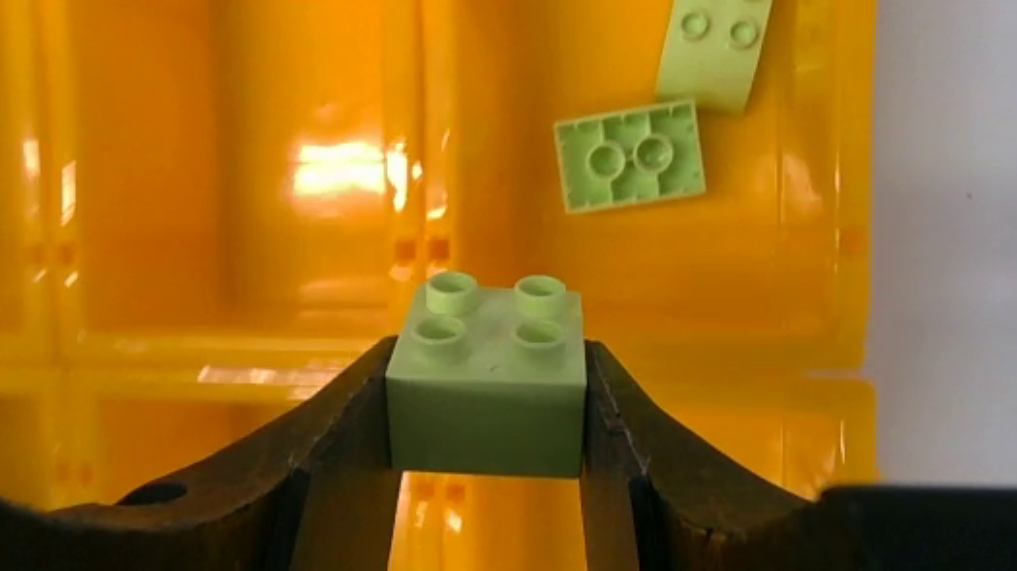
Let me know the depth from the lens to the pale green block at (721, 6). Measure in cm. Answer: Approx. 24.9 cm
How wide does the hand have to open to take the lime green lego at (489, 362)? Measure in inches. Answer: Approx. 1.2 in
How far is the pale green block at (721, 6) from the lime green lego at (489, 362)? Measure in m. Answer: Approx. 0.176 m
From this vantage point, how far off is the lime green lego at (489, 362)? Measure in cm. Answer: Approx. 12.4 cm
